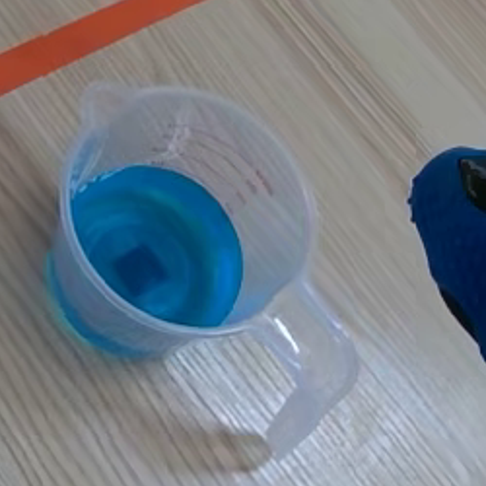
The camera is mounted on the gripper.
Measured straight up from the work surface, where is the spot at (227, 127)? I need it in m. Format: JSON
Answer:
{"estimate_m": 0.079}
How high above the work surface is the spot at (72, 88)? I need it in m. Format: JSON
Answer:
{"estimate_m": 0.000}
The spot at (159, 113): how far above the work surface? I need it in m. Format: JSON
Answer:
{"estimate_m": 0.076}
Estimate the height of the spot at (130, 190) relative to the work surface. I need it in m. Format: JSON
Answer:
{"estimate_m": 0.032}
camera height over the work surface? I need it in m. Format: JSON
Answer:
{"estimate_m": 0.321}
